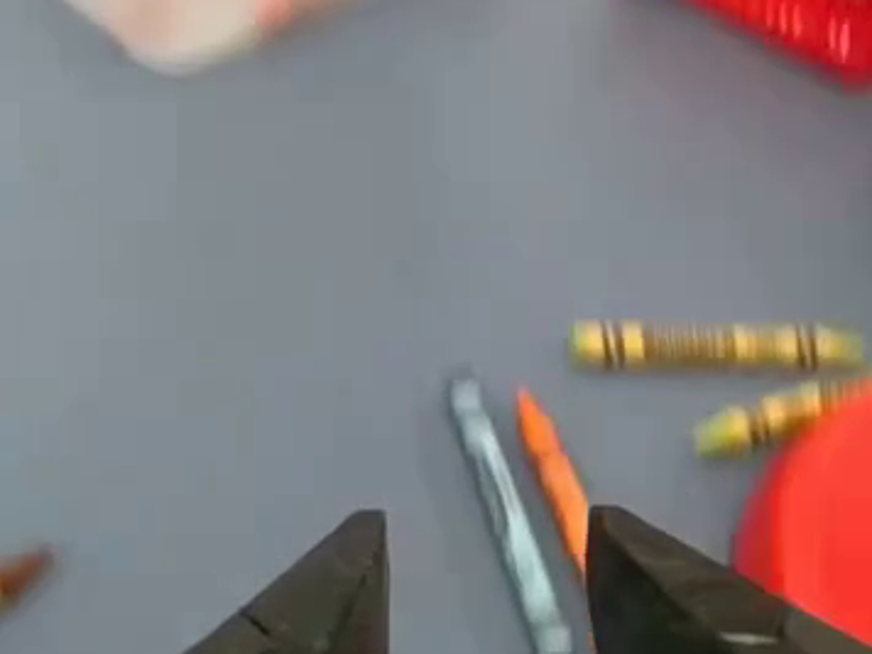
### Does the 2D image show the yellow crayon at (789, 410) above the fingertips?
Yes.

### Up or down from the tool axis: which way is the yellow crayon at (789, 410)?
The gripper should go down.

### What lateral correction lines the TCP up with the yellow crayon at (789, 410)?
96 mm to the right, roughly.

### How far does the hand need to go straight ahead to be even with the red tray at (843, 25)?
259 mm more.

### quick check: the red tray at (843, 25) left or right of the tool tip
Right, that's it.

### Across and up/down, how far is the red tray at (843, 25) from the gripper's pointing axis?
Go 162 mm to the right and 93 mm up.

